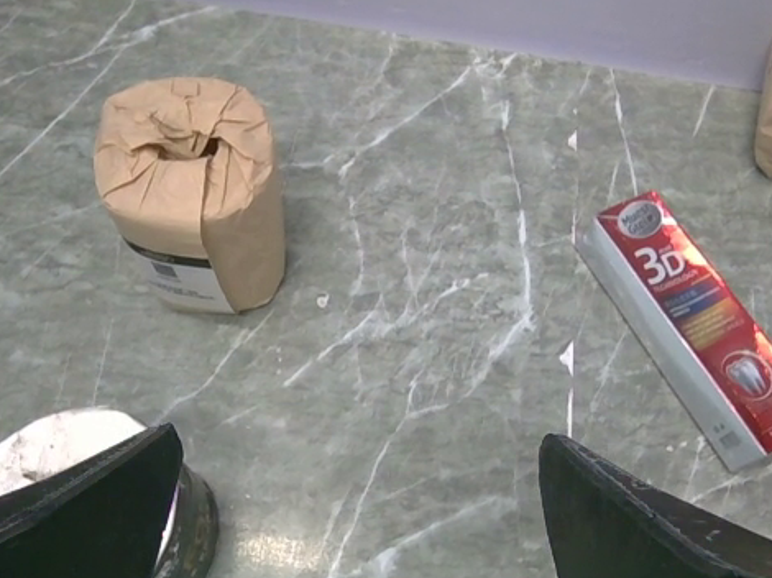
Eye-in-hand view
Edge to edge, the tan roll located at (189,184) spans 3.8 inches.
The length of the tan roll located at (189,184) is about 5.4 inches.
